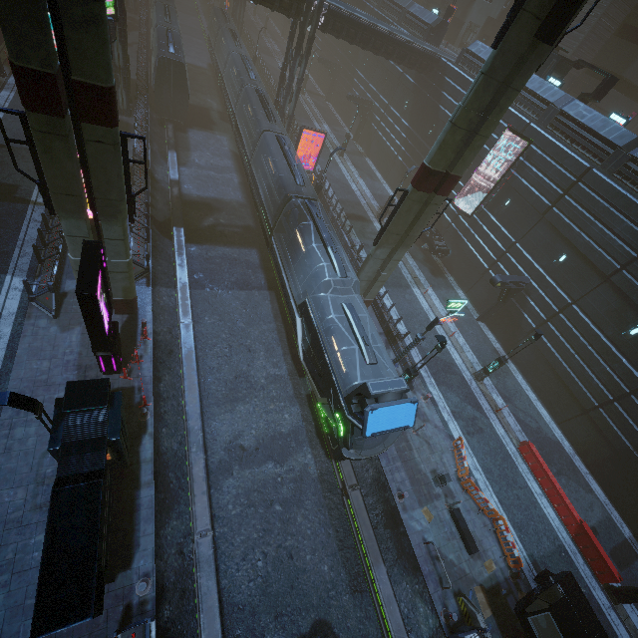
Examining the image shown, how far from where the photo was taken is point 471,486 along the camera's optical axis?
55.1 feet

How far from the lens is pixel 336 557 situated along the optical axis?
1369 cm

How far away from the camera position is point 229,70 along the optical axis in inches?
1312

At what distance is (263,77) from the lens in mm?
44094

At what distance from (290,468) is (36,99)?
15945 mm

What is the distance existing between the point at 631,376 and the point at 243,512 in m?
22.3

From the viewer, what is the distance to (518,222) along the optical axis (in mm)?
24125

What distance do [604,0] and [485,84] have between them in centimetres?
3104

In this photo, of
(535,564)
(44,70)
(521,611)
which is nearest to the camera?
(44,70)

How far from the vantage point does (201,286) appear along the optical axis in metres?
20.1

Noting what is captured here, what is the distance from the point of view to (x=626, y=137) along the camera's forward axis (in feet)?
62.3

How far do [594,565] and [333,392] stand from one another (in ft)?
53.8

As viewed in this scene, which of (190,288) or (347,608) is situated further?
(190,288)

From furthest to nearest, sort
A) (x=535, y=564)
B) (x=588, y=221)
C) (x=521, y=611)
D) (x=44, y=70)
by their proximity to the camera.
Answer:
(x=588, y=221) → (x=535, y=564) → (x=521, y=611) → (x=44, y=70)

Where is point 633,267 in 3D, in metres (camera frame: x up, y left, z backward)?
(2.93, -17.95, -18.20)

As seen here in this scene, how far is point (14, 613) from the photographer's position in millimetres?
9156

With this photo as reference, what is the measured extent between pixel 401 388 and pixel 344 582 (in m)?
8.45

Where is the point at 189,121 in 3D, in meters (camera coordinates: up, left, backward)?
(20.26, 13.22, -32.66)

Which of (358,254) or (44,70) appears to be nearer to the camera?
(44,70)

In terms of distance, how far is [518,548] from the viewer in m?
15.6

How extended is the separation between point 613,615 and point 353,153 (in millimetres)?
43830

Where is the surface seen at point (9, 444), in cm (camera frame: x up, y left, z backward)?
(-447, 1106, -1140)

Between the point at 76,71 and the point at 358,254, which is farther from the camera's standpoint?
the point at 358,254
